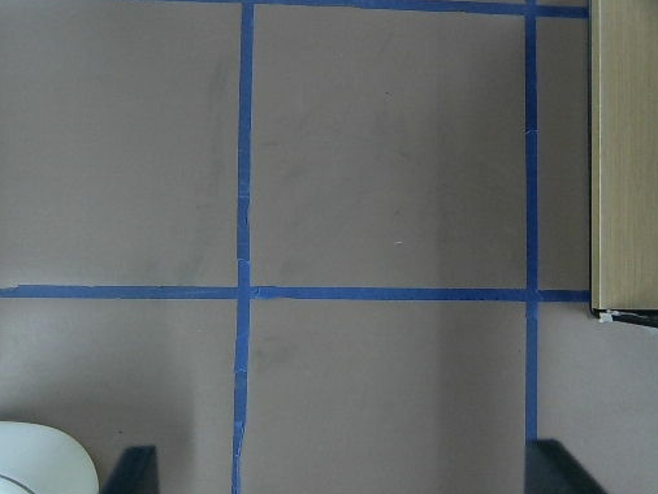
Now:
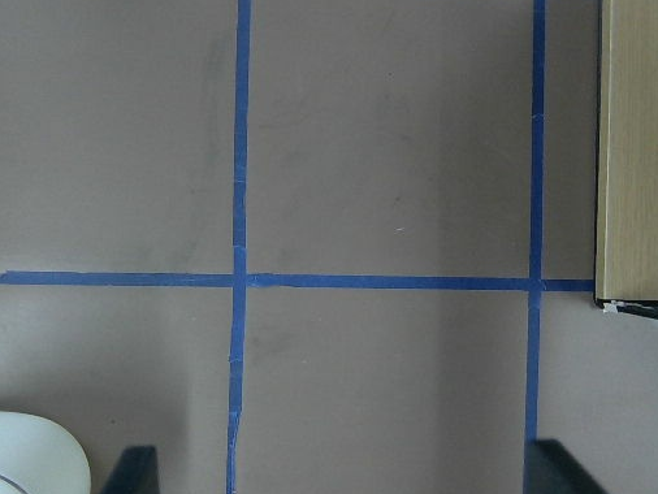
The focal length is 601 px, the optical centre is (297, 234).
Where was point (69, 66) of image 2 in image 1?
[80, 88]
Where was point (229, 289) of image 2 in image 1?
[233, 301]
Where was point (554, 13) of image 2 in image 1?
[545, 34]
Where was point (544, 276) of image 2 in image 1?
[540, 287]
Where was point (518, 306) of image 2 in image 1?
[516, 316]
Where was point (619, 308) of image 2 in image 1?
[614, 317]
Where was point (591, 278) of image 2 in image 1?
[586, 289]
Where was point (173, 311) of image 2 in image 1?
[179, 323]
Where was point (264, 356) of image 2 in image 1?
[268, 367]
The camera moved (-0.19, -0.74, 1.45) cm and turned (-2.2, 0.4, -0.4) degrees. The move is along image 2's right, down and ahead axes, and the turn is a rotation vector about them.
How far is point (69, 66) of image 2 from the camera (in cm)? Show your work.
Match in image 1: (80, 88)
Lens distortion: small
With the camera's turn undone = (80, 88) rotated by (2.2, -0.4, 0.4) degrees = (74, 61)
Disparity in x = 74 − 69 = 5 px, too small to triangulate
Depth by eye ≈ 45.1 cm
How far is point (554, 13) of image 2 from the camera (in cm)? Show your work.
Match in image 1: (545, 34)
Lens distortion: small
With the camera's turn undone = (545, 34) rotated by (2.2, -0.4, 0.4) degrees = (545, 10)
Disparity in x = 545 − 554 = -9 px, too small to triangulate
Depth by eye ≈ 48.2 cm
